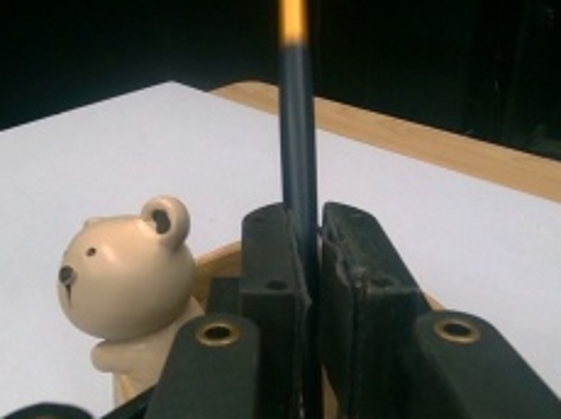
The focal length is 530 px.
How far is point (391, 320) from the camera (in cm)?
7.5
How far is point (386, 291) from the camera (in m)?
0.075
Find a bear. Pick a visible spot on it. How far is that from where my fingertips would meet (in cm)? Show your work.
Where the fingertips would meet: at (299, 255), depth ~ 11.2 cm
Bear: at (128, 300), depth ~ 9.7 cm
Ahead = object depth - fingertip depth = 9.7 - 11.2 = -1.5 cm
Right of the fingertips ~ -3.3 cm
Down from the fingertips ~ 0.7 cm
Distance = sqrt(ahead**2 + right**2 + down**2) = sqrt((-1.5)**2 + (-3.3)**2 + 0.7**2) = 3.7 cm
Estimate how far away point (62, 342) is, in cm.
22.0
